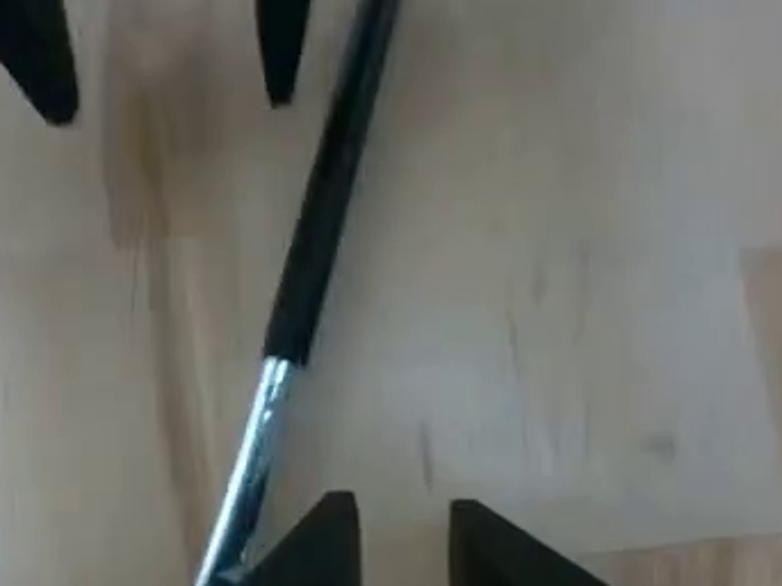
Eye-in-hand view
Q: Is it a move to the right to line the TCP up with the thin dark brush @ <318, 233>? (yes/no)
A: No
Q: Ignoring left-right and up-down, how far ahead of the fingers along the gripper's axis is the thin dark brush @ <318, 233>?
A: 1.4 inches
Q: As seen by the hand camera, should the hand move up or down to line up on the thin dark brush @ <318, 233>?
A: Up
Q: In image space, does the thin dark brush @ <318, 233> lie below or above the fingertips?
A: Above
